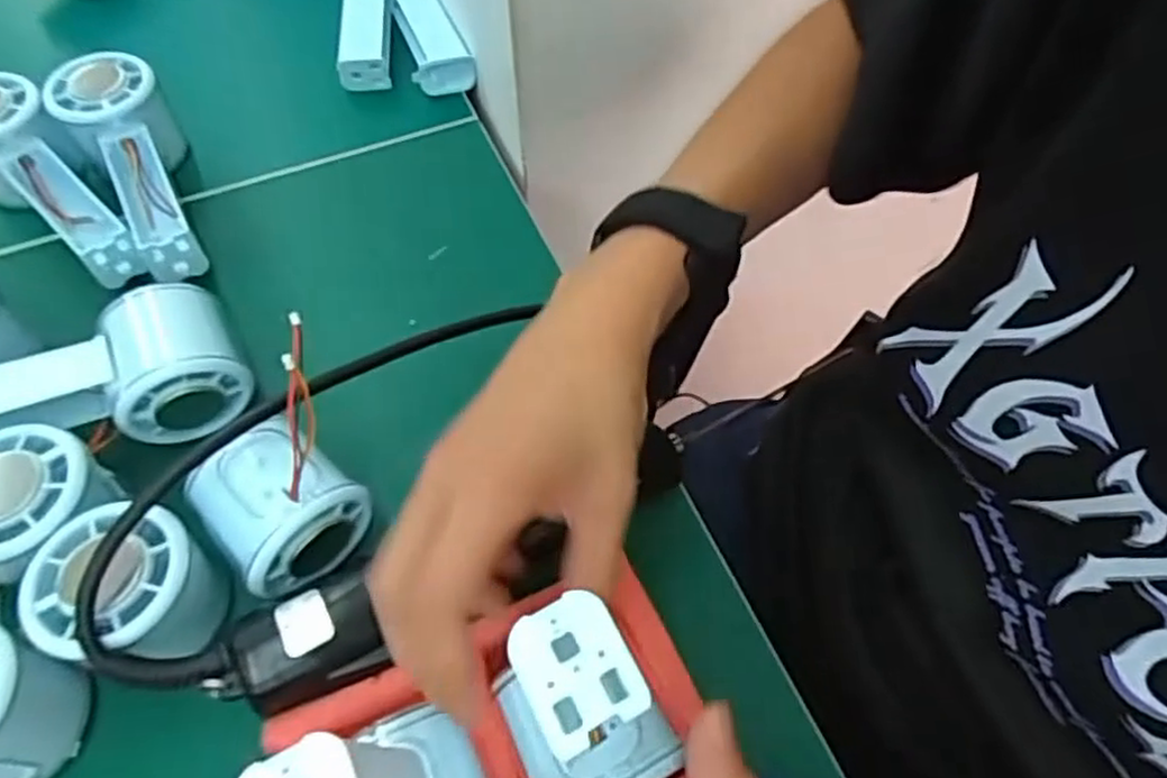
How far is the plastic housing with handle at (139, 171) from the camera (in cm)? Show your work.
Edge pixels: (75, 57), (209, 268)
Physical size ≈ 14.6 cm
Apparent size = sqrt((209 - 75)^2 + (268 - 57)^2) = 250 px
Focal length ≈ 790 px
Depth = focal length * physical size / apparent size = 790 * 14.6 / 250 = 46.1 cm
